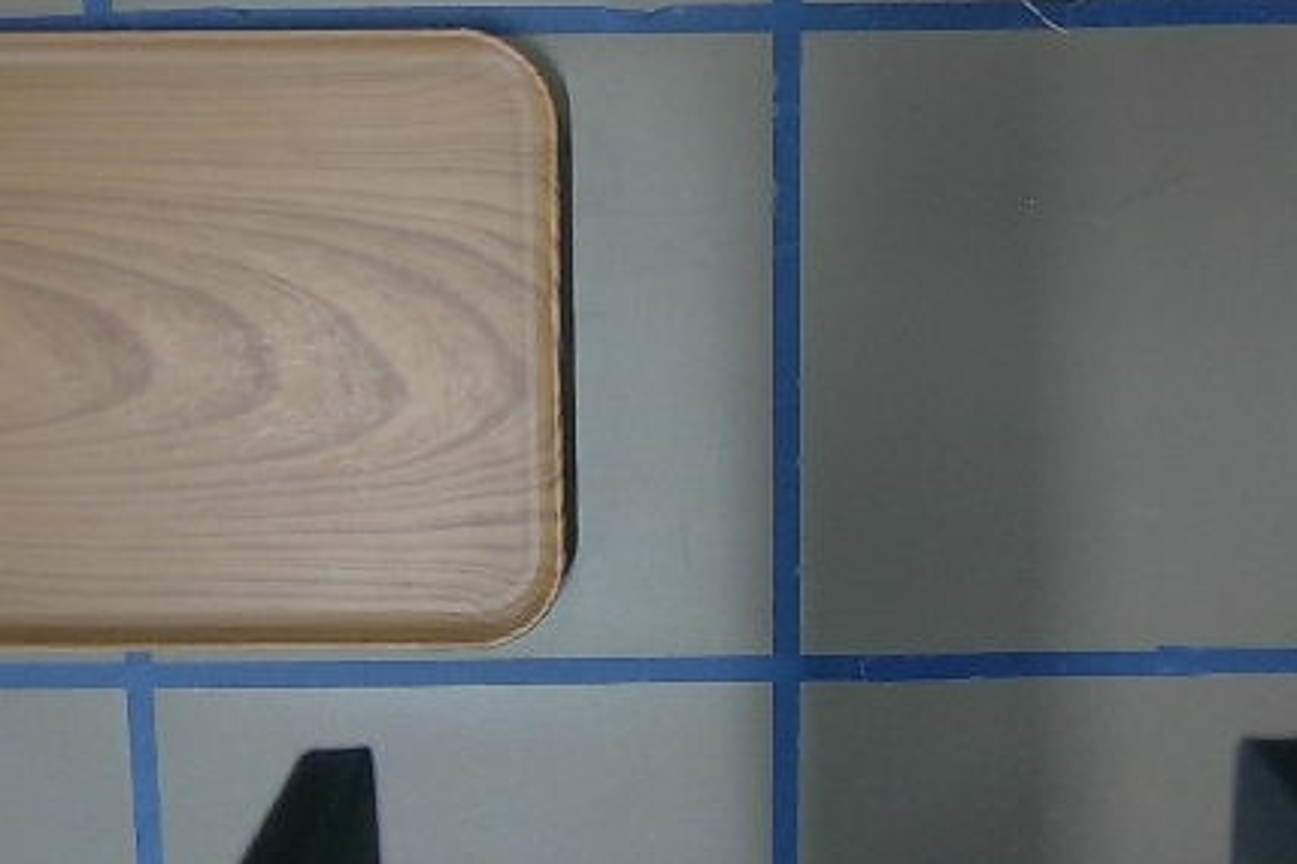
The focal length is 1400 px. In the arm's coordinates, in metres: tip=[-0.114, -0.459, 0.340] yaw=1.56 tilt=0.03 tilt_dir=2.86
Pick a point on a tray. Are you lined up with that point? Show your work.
Tray: at (128, 338)
Going straight down, the gripper lands at: (721, 353)
Offset right in the picture: about -0.214 m
Offset up in the picture: about 0.010 m
Picture right, in the arm's axes = (cos(yaw), sin(yaw)) = (cos(1.56), sin(1.56)) = (0.011, 1.000)
Picture up, in the arm's axes = (-sin(yaw), cos(yaw)) = (-1.000, 0.011)
Move = offset right * picture right + offset up * picture up = -0.214 * (0.011, 1.000) + 0.010 * (-1.000, 0.011) = (-0.012, -0.214) m
New position = tip + move = (-0.114, -0.459) + (-0.012, -0.214) = (-0.126, -0.673) m
Length of the move = sqrt((-0.012)^2 + (-0.214)^2) = 0.214 m
Lined up (within 0.02 m)? 0.214 >= 0.02, so no
